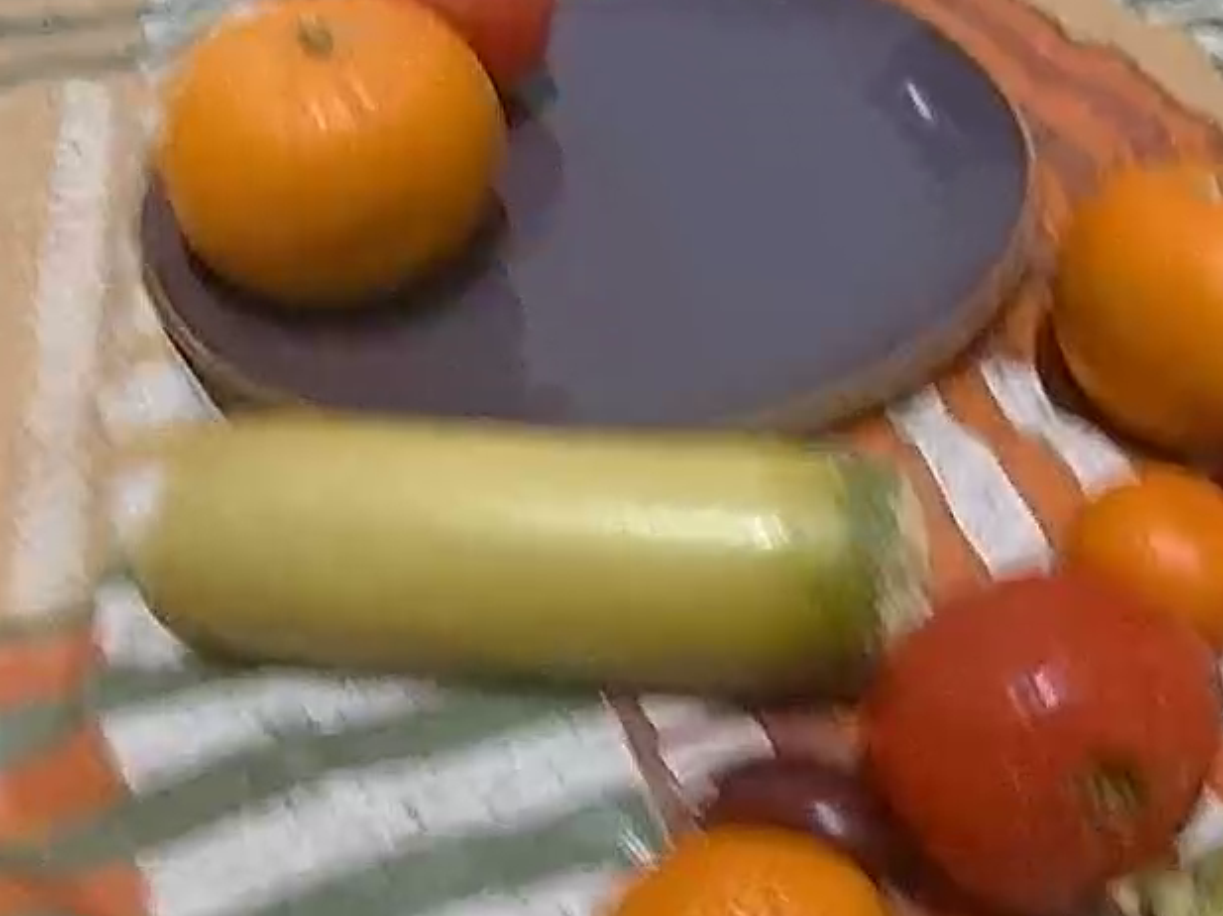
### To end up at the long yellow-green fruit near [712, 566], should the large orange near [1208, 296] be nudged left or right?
left

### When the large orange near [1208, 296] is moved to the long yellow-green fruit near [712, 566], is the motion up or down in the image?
down

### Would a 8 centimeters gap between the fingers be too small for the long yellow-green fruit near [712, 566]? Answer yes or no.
no

